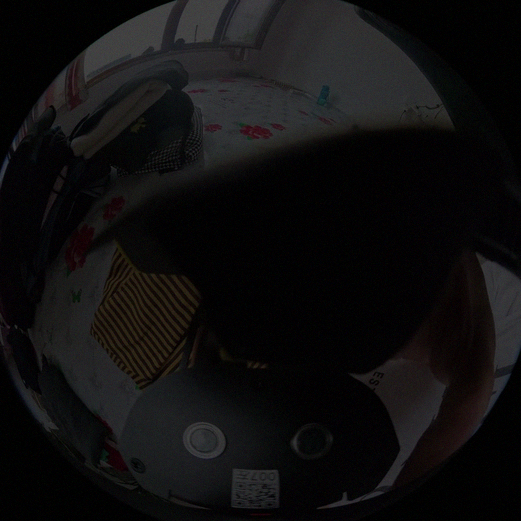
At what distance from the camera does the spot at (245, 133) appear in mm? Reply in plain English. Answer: About 470 mm.
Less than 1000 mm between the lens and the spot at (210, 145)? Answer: Yes
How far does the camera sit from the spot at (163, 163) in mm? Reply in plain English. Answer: Approximately 329 mm.
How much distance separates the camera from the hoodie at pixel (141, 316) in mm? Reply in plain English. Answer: Looks like 235 mm.
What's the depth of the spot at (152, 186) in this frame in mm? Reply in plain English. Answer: Roughly 329 mm.
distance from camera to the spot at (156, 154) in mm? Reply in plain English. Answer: Estimated at 294 mm.
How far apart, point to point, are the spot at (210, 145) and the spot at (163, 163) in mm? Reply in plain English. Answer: It's about 176 mm.
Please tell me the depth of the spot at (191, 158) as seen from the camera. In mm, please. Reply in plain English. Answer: Maybe 341 mm.
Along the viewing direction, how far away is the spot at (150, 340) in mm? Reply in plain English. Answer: Around 236 mm.
